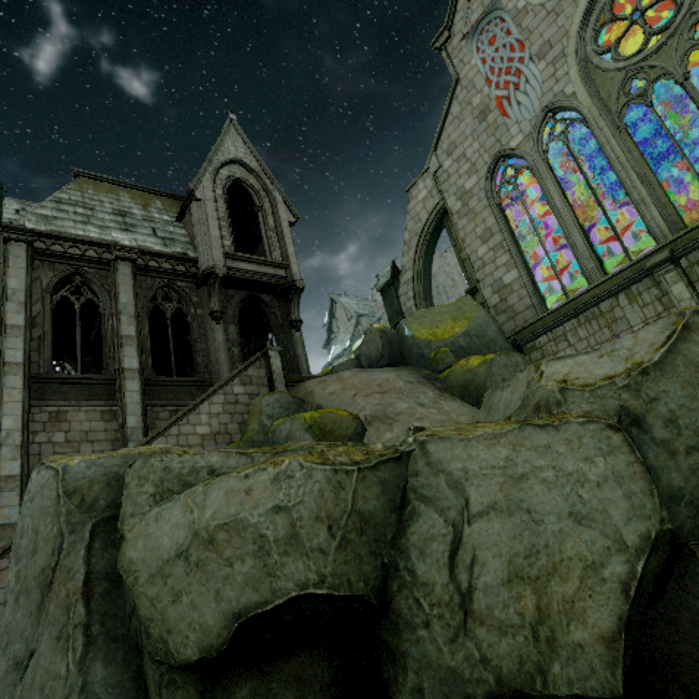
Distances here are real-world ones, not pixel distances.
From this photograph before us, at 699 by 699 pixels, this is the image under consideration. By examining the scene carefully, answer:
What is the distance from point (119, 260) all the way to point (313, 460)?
16745 mm

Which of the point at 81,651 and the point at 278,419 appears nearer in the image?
the point at 81,651

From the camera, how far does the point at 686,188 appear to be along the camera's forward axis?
34800 mm

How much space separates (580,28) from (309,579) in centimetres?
2010

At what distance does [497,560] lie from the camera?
10.9 ft

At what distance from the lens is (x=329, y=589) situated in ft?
10.2

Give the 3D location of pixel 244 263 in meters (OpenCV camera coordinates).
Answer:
(-4.55, -3.65, 20.24)

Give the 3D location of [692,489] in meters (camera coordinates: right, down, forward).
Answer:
(2.62, 1.08, 3.66)

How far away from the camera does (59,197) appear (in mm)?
19200

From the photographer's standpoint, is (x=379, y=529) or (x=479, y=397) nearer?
(x=379, y=529)

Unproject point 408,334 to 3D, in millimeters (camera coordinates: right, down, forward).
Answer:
(2144, -528, 17347)

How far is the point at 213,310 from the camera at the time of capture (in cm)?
1869

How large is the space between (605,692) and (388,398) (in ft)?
33.5

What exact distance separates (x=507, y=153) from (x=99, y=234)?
16.1 m

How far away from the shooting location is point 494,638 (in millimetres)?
3140

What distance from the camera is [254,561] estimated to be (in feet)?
10.7

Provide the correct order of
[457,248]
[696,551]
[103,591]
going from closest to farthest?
[696,551] < [103,591] < [457,248]

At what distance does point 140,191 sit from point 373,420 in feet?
60.2

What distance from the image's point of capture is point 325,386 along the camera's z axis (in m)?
15.2

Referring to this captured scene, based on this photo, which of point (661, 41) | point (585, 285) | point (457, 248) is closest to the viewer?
point (661, 41)

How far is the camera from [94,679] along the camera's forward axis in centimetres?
436

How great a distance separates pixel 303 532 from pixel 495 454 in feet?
5.18

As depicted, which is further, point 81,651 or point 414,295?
point 414,295
